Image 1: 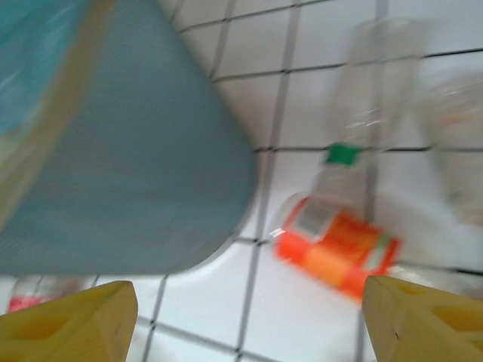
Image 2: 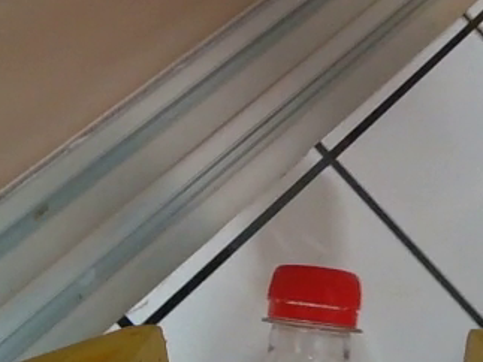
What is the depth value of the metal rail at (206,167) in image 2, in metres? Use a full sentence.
From where the picture was taken, the metal rail at (206,167) in image 2 is about 0.233 m away.

